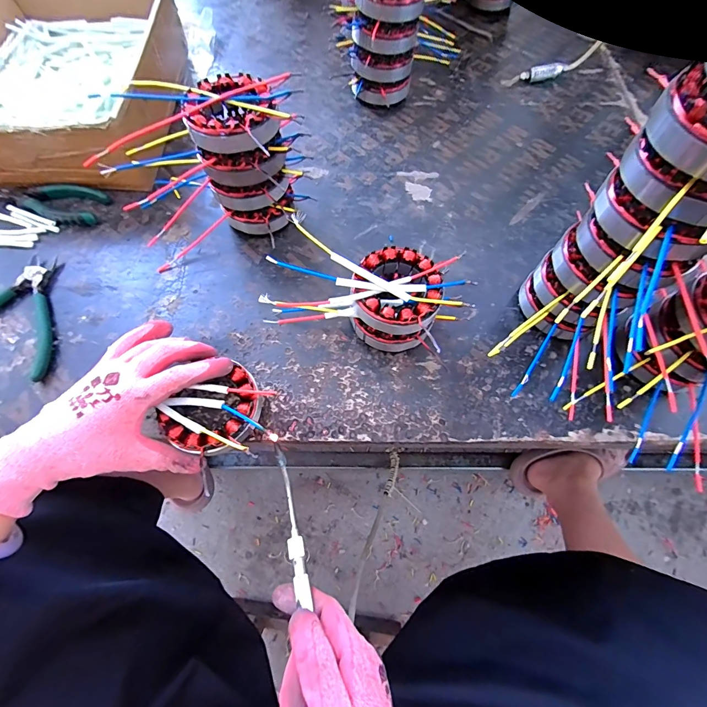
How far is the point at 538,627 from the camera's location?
15.88 inches

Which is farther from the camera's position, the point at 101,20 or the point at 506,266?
the point at 101,20

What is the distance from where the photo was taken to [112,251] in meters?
0.41

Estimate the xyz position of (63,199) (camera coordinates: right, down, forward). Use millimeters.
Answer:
(-358, -190, 433)

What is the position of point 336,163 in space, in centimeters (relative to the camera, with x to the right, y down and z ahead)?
(-2.4, -26.3, 48.5)

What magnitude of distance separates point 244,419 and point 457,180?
41.3 cm

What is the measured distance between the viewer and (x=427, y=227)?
0.44 m

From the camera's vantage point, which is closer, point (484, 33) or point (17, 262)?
point (17, 262)

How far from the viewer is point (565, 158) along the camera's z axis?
0.49 m

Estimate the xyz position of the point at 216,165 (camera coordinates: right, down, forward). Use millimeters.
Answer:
(-133, -182, 340)

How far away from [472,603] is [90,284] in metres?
0.61

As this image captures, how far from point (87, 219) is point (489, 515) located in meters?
0.91

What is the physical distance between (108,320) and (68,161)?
0.20 meters

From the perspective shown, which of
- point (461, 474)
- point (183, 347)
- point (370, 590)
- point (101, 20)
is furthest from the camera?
point (461, 474)

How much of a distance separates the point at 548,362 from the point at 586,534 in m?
0.33

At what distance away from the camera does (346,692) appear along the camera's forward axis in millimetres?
207

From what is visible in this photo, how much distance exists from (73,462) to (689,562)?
111.7cm

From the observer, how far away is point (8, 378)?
0.34m

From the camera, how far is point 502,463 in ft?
2.30

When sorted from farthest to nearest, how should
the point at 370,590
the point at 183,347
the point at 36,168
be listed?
the point at 370,590
the point at 36,168
the point at 183,347

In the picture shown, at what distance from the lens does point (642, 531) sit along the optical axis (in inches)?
30.90

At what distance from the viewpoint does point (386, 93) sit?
0.51 metres
